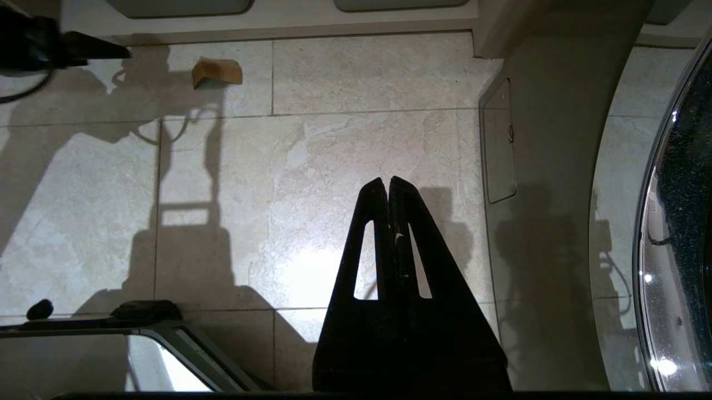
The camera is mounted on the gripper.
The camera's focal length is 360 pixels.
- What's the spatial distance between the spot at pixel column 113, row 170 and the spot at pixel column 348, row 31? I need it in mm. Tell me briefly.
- That's roughly 478 millimeters.
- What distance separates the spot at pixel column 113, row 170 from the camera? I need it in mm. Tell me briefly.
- That's 625 millimeters.
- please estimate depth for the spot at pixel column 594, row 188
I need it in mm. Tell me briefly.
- Roughly 293 millimeters from the viewpoint.
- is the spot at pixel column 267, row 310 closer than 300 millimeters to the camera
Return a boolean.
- False
